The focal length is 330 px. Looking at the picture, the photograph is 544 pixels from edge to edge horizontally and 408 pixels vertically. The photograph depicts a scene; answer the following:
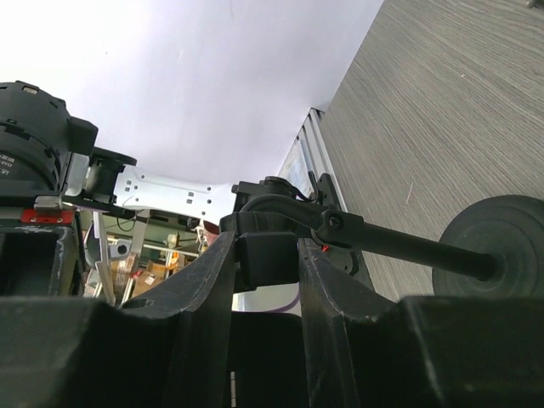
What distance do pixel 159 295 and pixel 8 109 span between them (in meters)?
0.19

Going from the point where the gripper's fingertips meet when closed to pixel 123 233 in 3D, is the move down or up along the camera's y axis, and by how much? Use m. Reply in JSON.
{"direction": "down", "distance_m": 0.062}

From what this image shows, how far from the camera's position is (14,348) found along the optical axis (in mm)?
31

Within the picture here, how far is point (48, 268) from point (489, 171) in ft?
1.01

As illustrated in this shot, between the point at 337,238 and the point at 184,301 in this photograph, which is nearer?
the point at 184,301

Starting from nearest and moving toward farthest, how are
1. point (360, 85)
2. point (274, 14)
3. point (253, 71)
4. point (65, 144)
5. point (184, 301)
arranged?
point (184, 301)
point (65, 144)
point (360, 85)
point (274, 14)
point (253, 71)

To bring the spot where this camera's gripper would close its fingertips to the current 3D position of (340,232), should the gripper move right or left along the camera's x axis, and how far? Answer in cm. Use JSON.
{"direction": "right", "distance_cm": 4.4}

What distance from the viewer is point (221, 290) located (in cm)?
9.6

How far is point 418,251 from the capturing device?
214mm

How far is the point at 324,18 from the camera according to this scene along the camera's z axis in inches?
23.19

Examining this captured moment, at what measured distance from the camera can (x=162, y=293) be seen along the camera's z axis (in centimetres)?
7.9

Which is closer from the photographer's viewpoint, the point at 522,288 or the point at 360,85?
the point at 522,288

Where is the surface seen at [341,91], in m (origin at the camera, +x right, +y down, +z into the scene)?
(0.120, -0.198, 0.587)

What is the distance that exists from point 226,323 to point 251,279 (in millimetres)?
30

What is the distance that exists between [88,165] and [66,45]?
28.2 centimetres

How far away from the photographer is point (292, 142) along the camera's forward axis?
30.18 inches

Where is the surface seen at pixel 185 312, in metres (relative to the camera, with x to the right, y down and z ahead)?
(-0.016, 0.020, 0.061)

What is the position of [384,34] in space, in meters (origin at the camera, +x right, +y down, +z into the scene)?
(0.165, -0.250, 0.488)

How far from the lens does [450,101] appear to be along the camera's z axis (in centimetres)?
33.0

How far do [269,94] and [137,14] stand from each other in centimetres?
27.3

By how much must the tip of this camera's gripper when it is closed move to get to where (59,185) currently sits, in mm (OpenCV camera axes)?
(-128, -29, 52)

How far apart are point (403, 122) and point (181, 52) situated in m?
0.43

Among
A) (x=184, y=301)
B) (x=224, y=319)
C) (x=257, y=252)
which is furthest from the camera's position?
(x=257, y=252)

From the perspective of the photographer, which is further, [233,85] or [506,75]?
[233,85]

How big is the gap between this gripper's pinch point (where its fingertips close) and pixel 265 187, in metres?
0.29

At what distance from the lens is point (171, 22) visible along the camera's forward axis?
0.58 metres

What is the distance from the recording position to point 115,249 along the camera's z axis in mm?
857
